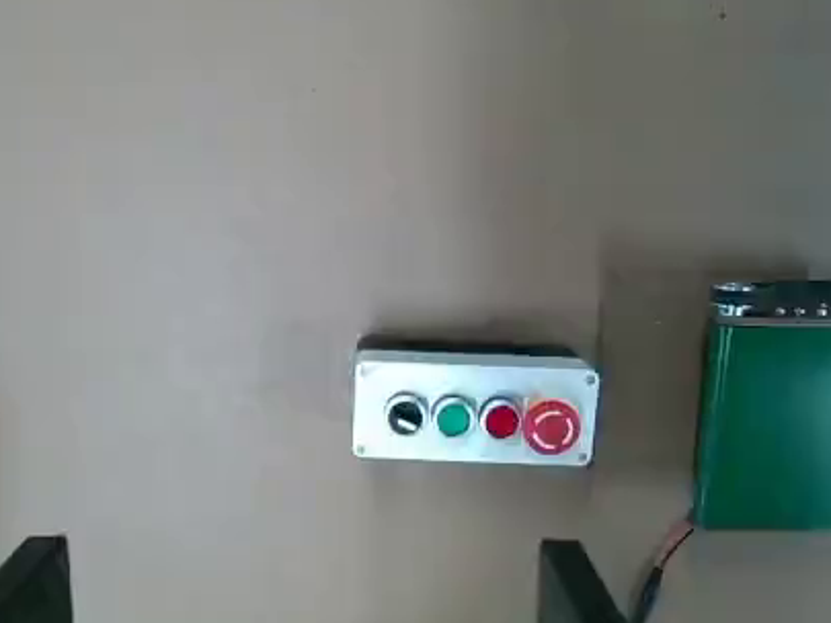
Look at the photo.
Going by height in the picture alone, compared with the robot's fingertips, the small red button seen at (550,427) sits higher.
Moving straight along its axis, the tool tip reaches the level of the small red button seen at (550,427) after 381 mm.
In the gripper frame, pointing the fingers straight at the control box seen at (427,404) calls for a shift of 54 mm right and 77 mm down.
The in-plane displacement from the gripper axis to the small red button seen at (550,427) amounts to 137 mm right and 89 mm down.
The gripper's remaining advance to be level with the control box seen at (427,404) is 394 mm.
